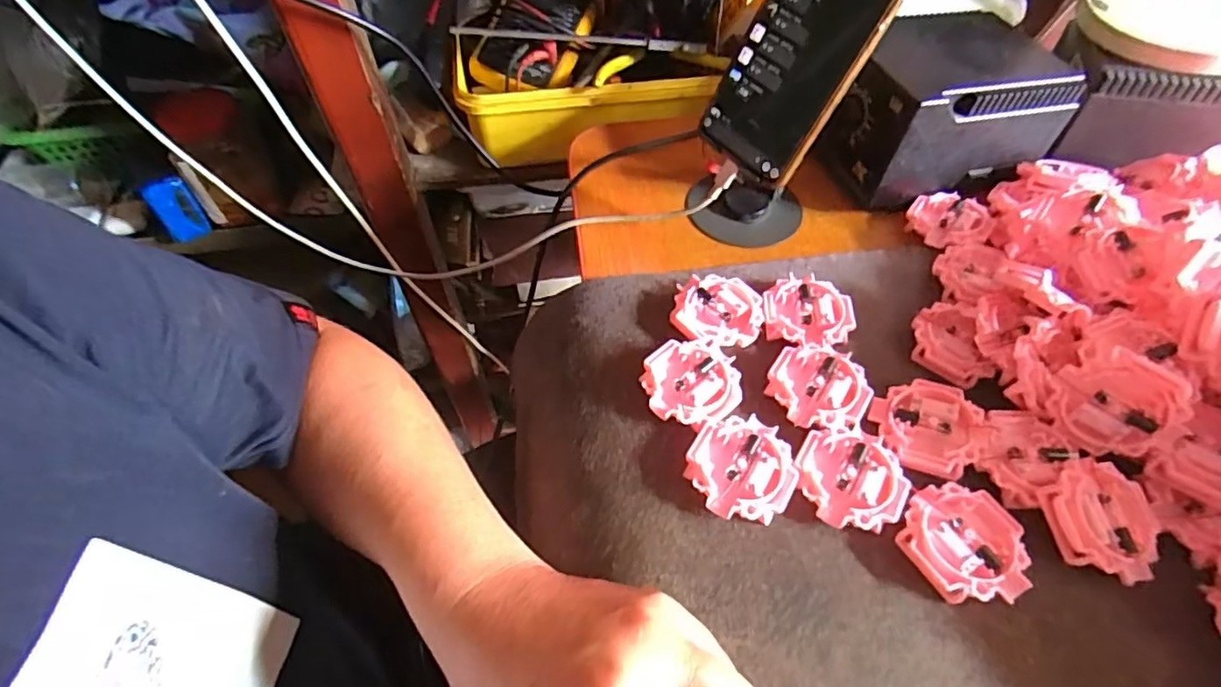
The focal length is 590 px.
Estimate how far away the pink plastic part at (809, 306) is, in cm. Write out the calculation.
Edges: (763, 311), (854, 311)
True span ≈ 5.5 cm
Apparent span = 854 - 763 = 91 px
Distance from the camera = focal length * true span / apparent span = 590 * 5.5 / 91 = 35.7 cm
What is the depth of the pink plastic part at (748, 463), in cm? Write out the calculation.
Edges: (684, 470), (798, 470)
True span ≈ 5.8 cm
Apparent span = 798 - 684 = 114 px
Distance from the camera = focal length * true span / apparent span = 590 * 5.8 / 114 = 30.0 cm
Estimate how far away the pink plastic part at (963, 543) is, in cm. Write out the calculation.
Edges: (895, 543), (1024, 543)
True span ≈ 6.1 cm
Apparent span = 1024 - 895 = 129 px
Distance from the camera = focal length * true span / apparent span = 590 * 6.1 / 129 = 27.9 cm
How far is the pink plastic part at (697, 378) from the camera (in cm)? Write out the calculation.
Edges: (640, 384), (740, 384)
True span ≈ 5.6 cm
Apparent span = 740 - 640 = 100 px
Distance from the camera = focal length * true span / apparent span = 590 * 5.6 / 100 = 33.0 cm
